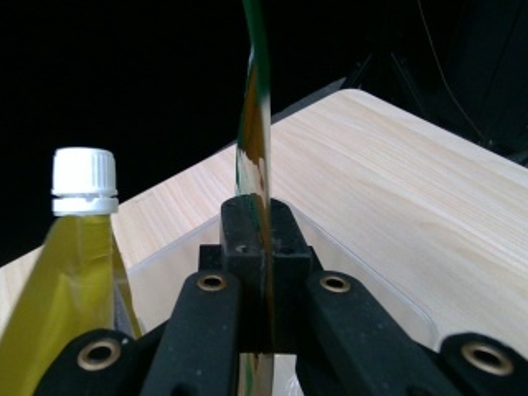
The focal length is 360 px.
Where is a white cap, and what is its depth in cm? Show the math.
Pixel: (83, 190)
Edge pixels: (83, 147), (85, 213)
Size in the image = sqrt((85 - 83)**2 + (213 - 147)**2) = 66 px
Real size ~ 2.1 cm
Depth = focal length * real size / size in the image = 360 * 2.1 / 66 = 11.5 cm
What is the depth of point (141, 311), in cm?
23.1
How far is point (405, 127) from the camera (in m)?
0.388
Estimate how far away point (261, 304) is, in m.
0.079
